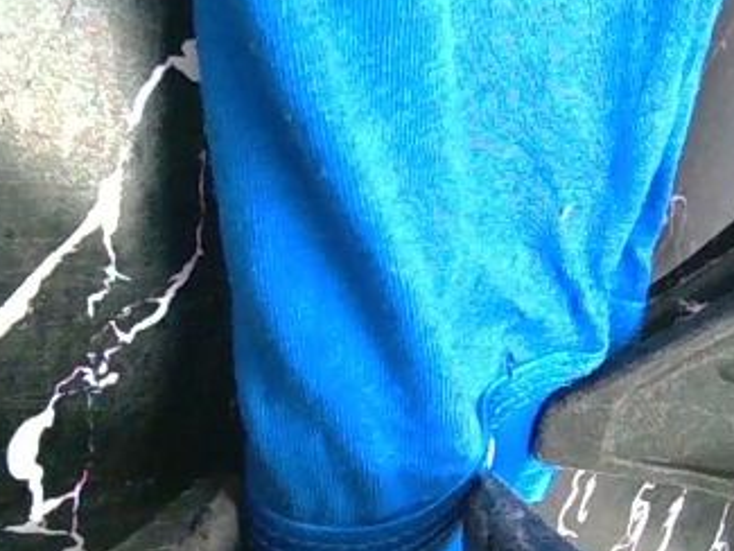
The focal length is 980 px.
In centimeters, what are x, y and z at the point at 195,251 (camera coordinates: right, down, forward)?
(-2.2, -0.3, 12.6)

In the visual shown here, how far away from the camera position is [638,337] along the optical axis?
17.9cm

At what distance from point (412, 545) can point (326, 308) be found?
4.2 centimetres

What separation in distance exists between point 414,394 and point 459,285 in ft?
0.05

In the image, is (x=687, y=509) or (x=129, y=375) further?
(x=687, y=509)

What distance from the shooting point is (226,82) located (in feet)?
0.36

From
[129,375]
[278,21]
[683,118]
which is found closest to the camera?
[278,21]

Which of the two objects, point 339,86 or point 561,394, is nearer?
point 339,86

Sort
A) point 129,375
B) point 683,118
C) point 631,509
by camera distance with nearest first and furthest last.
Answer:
point 129,375 < point 683,118 < point 631,509

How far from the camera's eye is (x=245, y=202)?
0.370 feet

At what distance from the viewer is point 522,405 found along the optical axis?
169 mm

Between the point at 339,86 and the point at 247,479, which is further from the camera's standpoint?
the point at 247,479

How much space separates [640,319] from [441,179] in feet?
0.24

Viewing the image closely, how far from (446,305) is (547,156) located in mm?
28

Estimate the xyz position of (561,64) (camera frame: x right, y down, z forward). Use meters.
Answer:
(0.026, -0.028, 0.136)

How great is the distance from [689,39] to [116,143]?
0.275 feet

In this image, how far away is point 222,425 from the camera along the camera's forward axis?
142 mm

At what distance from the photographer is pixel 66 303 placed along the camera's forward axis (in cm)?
11.6

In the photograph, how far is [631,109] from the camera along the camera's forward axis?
14.7 centimetres

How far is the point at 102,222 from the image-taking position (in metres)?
0.12

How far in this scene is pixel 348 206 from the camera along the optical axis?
11.3 centimetres

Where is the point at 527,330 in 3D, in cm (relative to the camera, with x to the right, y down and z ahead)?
(2.6, 0.9, 15.6)
